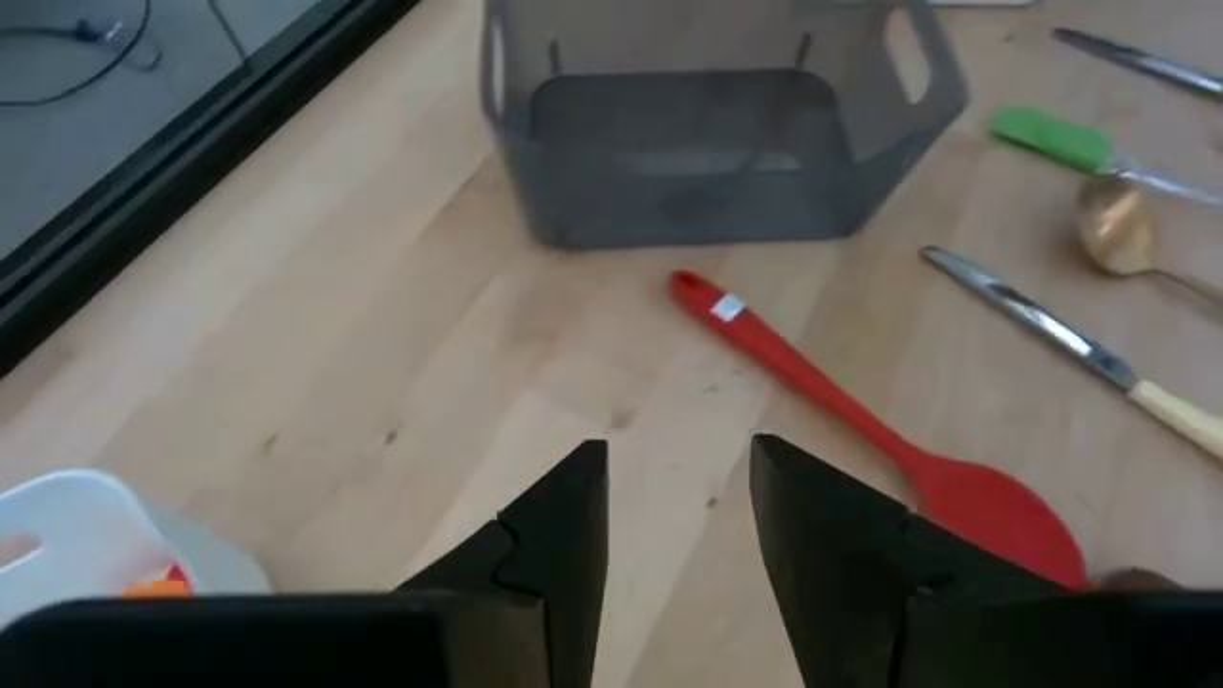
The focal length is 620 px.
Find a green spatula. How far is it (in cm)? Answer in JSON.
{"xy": [1067, 142], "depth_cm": 33.6}
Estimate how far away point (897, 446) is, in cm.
25.1
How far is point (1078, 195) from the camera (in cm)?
29.7
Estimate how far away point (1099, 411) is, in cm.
27.0
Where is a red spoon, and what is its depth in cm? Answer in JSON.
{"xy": [979, 503], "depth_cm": 24.0}
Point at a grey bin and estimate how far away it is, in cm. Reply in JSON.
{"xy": [708, 123], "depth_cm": 34.3}
